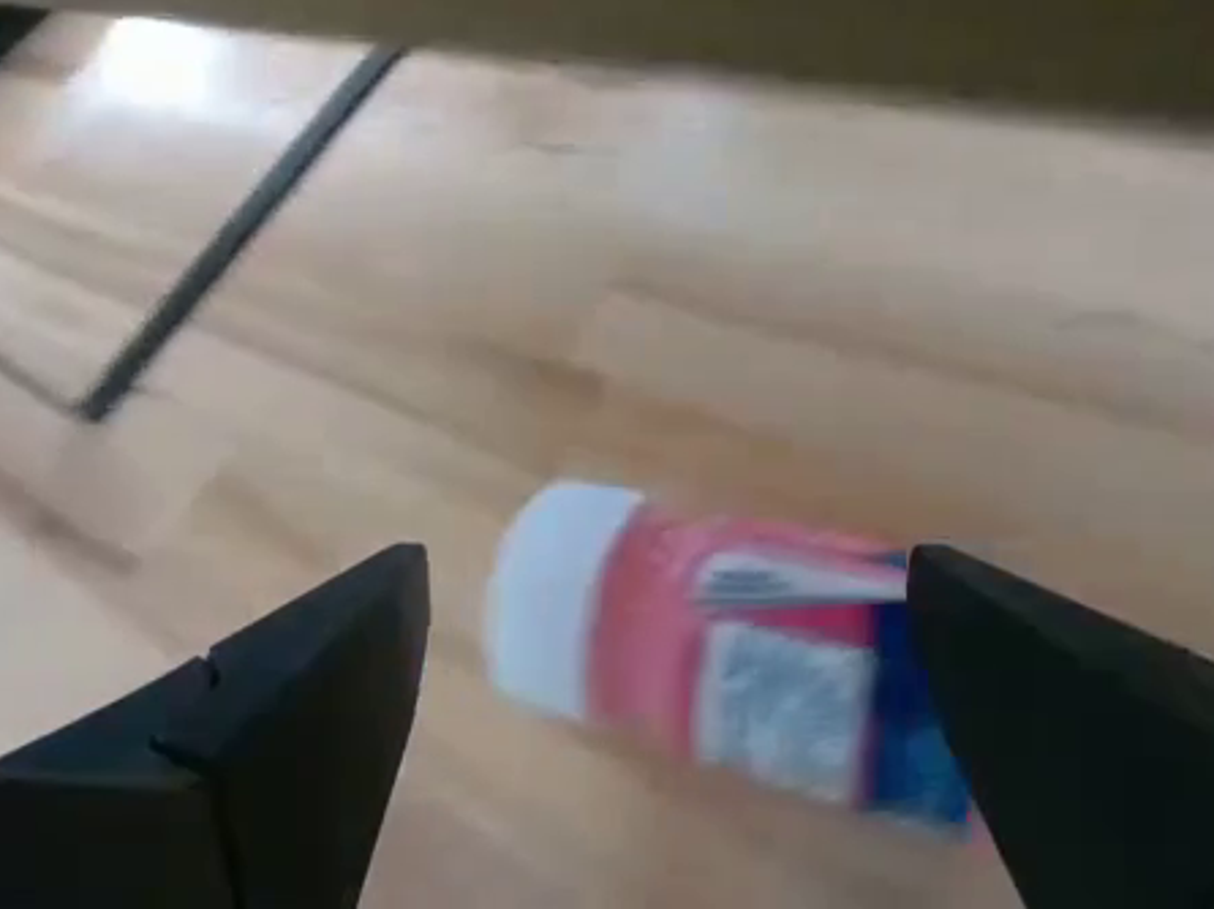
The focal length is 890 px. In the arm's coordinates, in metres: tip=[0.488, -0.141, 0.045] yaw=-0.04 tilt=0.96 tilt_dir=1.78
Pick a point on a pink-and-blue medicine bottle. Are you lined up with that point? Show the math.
Pink-and-blue medicine bottle: pixel (744, 665)
Where the gripper would land, going straight down: (709, 617)
Gap right in the image ≈ 0.004 m
Gap up in the image ≈ -0.007 m
Image right, in the arm's axes = (cos(yaw), sin(yaw)) = (cos(-0.04), sin(-0.04)) = (0.999, -0.040)
Image up, in the arm's axes = (-sin(yaw), cos(yaw)) = (0.040, 0.999)
Move = gap right × image right + gap up × image up = 0.004 × (0.999, -0.040) + (-0.007) × (0.040, 0.999) = (0.004, -0.007) m
Goal = tip + move = (0.488, -0.141) + (0.004, -0.007) = (0.492, -0.148) m
Length of the move = √(0.004² + (-0.007)²) = 0.008 m
Lined up (within 0.02 m)? 0.008 < 0.02, so yes
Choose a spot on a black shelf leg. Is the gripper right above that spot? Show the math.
Black shelf leg: pixel (235, 232)
Where the gripper would land, going straight down: (709, 617)
Gap right in the image ≈ -0.136 m
Gap up in the image ≈ 0.140 m
Image right, in the arm's axes = (cos(yaw), sin(yaw)) = (cos(-0.04), sin(-0.04)) = (0.999, -0.040)
Image up, in the arm's axes = (-sin(yaw), cos(yaw)) = (0.040, 0.999)
Move = gap right × image right + gap up × image up = -0.136 × (0.999, -0.040) + 0.140 × (0.040, 0.999) = (-0.130, 0.145) m
Goal = tip + move = (0.488, -0.141) + (-0.130, 0.145) = (0.358, 0.004) m
Length of the move = √((-0.130)² + 0.145²) = 0.195 m
Lined up (within 0.02 m)? 0.195 ≥ 0.02, so no
